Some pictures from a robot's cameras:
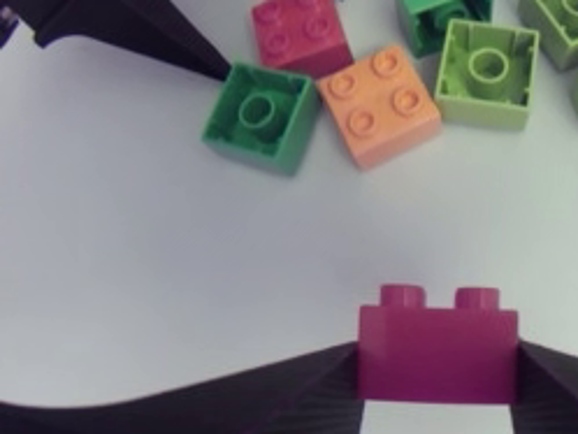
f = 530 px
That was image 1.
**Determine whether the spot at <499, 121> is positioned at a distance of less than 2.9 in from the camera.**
No.

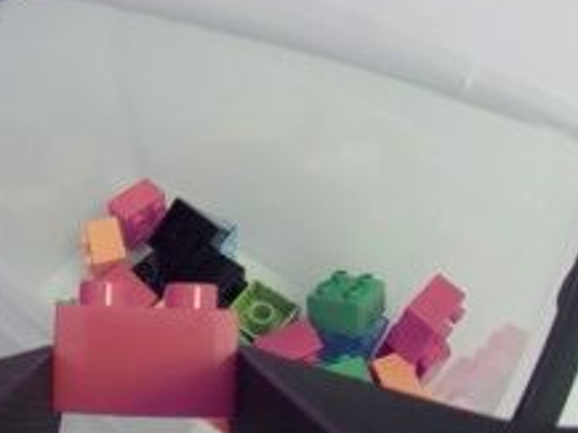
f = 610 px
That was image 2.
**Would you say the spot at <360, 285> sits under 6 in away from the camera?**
No.

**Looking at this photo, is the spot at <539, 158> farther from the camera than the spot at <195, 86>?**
No.

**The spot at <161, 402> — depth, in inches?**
3.7

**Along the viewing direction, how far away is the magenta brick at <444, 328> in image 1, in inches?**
3.6

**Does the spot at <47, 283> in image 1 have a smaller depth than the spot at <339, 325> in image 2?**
Yes.

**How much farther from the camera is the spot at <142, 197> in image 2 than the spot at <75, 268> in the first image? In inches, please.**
5.7

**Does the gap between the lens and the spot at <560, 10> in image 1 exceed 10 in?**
No.

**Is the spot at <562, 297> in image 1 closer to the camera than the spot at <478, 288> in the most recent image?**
Yes.

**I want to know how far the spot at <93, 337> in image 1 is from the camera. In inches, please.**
8.2

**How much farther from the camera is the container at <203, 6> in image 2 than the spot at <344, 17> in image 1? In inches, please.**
3.3

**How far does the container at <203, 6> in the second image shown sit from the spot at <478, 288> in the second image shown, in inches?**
7.6

